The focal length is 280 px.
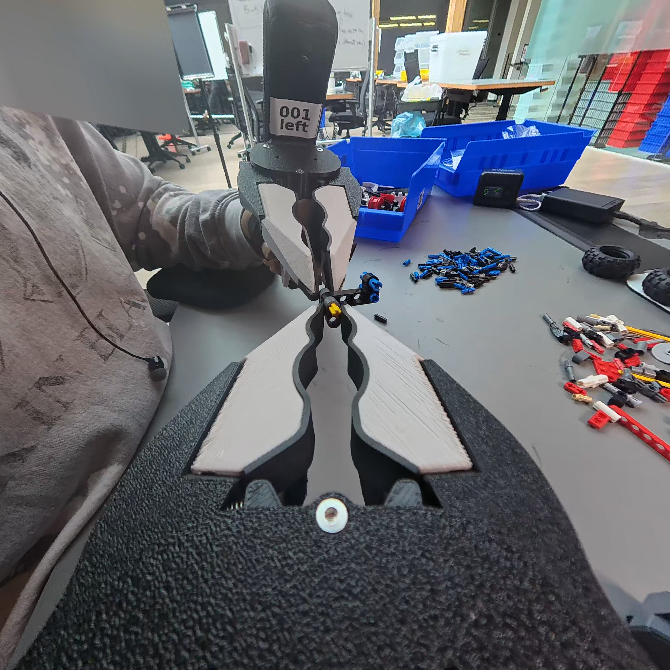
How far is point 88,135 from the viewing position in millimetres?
303

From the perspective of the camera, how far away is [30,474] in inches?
6.51

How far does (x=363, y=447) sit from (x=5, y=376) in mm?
217

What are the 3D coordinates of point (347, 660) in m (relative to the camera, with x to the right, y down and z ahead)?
(0.002, 0.043, 0.037)

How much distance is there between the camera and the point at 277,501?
0.058 m

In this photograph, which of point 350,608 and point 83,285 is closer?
point 350,608

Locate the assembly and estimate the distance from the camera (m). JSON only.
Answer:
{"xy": [353, 297], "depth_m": 0.155}

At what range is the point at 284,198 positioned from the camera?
0.645 feet

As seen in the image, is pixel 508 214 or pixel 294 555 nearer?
pixel 294 555

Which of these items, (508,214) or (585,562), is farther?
(508,214)

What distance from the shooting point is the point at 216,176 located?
3.398 m

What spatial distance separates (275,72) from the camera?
18.8cm

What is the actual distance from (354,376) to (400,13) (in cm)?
743.3

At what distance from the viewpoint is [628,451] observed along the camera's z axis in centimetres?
20.3

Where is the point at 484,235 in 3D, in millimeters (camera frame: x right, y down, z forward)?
(250, -167, 472)

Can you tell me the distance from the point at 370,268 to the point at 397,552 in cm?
38.8

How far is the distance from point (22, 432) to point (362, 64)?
2.676 meters

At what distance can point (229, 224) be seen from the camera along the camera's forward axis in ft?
1.055
